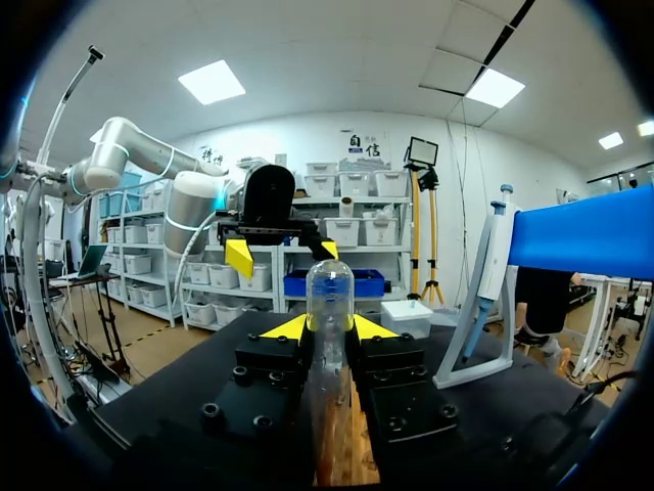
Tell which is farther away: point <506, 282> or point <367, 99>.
point <367, 99>
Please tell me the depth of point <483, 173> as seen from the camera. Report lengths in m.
2.25
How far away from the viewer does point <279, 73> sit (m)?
1.62
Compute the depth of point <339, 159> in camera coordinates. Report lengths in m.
2.35
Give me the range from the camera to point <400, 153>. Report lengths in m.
2.31
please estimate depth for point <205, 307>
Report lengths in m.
1.84
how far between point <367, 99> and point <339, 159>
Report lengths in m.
0.81
